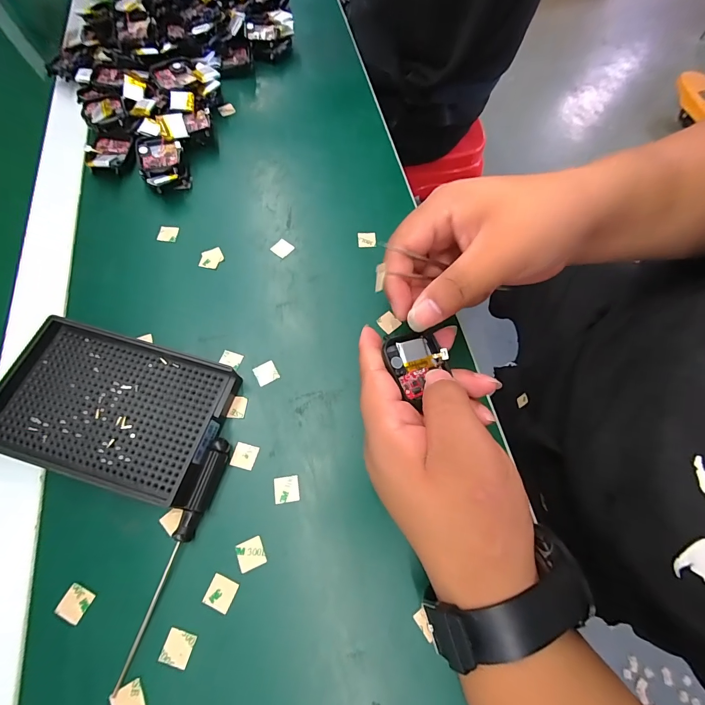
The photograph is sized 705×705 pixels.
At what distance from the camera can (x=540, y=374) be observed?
45.3 centimetres

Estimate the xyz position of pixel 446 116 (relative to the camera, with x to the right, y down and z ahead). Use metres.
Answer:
(0.176, -0.440, 0.661)

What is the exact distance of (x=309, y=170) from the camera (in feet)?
1.130

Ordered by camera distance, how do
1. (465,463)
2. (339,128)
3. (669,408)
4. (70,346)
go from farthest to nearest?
(339,128) > (70,346) > (669,408) > (465,463)

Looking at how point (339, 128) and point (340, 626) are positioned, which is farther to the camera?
point (339, 128)

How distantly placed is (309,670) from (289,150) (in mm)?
411

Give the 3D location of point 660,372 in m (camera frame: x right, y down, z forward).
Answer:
(0.216, 0.014, 0.248)

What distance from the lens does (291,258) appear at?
301 millimetres

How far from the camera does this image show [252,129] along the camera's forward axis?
36.9 centimetres

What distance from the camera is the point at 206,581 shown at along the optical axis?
205 millimetres

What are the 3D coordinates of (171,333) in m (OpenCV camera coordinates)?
(-0.137, -0.014, 0.269)

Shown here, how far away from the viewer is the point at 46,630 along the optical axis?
193mm

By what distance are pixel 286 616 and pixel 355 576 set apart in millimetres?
43

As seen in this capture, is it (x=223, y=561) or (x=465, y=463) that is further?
(x=223, y=561)

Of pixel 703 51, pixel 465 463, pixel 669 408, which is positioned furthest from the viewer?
pixel 703 51

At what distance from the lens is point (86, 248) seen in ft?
0.984

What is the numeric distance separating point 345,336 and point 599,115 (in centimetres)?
193.0

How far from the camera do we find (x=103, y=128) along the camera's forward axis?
1.107 feet

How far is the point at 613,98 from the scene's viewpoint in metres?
1.549

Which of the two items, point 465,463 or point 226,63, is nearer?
point 465,463

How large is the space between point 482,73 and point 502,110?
1.166 meters

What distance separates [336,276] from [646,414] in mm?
240

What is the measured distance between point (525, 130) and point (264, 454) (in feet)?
6.200
